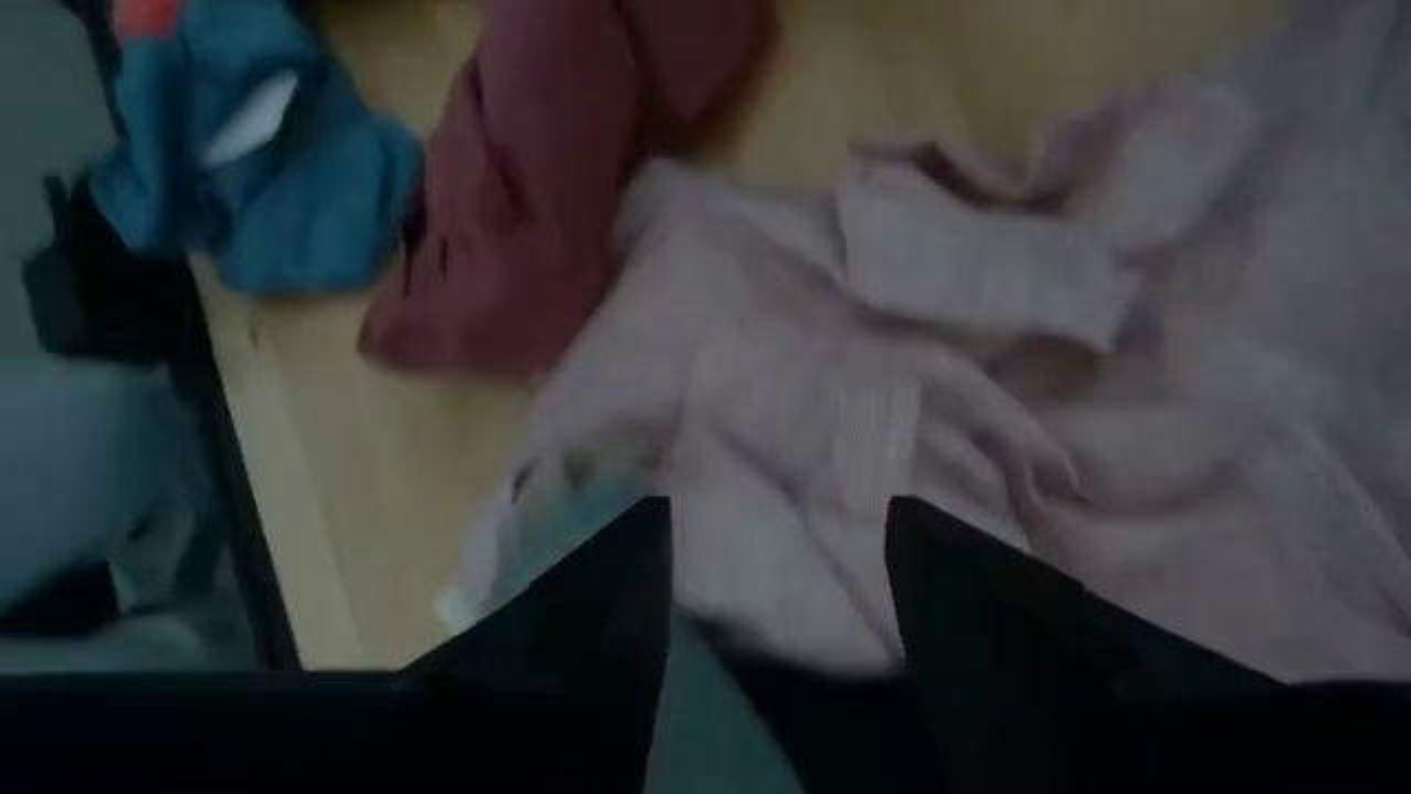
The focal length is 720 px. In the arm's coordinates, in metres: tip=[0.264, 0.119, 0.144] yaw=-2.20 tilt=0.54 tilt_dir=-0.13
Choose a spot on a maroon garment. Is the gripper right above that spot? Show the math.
Maroon garment: at (596, 80)
Spot straight below the gripper: (840, 504)
Error right in the image ≈ -0.077 m
Error up in the image ≈ 0.135 m
Image right, in the arm's axes = (cos(yaw), sin(yaw)) = (cos(-2.20), sin(-2.20)) = (-0.589, -0.808)
Image up, in the arm's axes = (-sin(yaw), cos(yaw)) = (0.808, -0.589)
Move = error right × image right + error up × image up = -0.077 × (-0.589, -0.808) + 0.135 × (0.808, -0.589) = (0.154, -0.017) m
Goal = tip + move = (0.264, 0.119) + (0.154, -0.017) = (0.418, 0.102) m
Distance to move = √(0.154² + (-0.017)²) = 0.155 m
Lined up (within 0.02 m)? 0.155 ≥ 0.02, so no
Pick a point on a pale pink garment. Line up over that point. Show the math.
Pale pink garment: at (1110, 371)
Spot straight below the gripper: (840, 504)
Error right in the image ≈ 0.071 m
Error up in the image ≈ 0.035 m
Image right, in the arm's axes = (cos(yaw), sin(yaw)) = (cos(-2.20), sin(-2.20)) = (-0.589, -0.808)
Image up, in the arm's axes = (-sin(yaw), cos(yaw)) = (0.808, -0.589)
Move = error right × image right + error up × image up = 0.071 × (-0.589, -0.808) + 0.035 × (0.808, -0.589) = (-0.014, -0.078) m
Goal = tip + move = (0.264, 0.119) + (-0.014, -0.078) = (0.250, 0.041) m
Distance to move = √((-0.014)² + (-0.078)²) = 0.079 m
Already lined up (within 0.02 m)? 0.079 ≥ 0.02, so no
